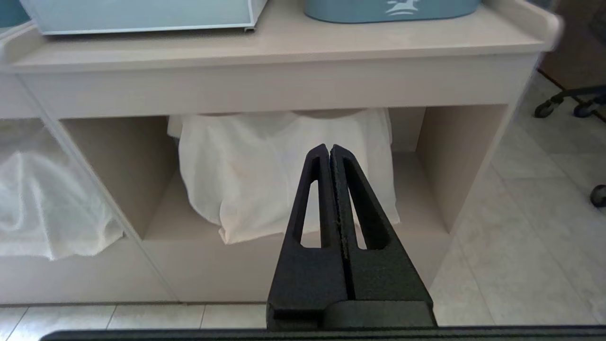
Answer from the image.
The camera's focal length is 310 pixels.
the fridge seen at (x=142, y=14) distance from lens	51.0 cm
the point at (x=366, y=21) or the point at (x=410, y=160) in front	The point at (x=366, y=21)
the point at (x=297, y=51) vs the point at (x=52, y=228) farther	The point at (x=52, y=228)
which farther the point at (x=270, y=43) vs the point at (x=541, y=97)	The point at (x=541, y=97)
the point at (x=375, y=52) z distance from camera	46.1 cm
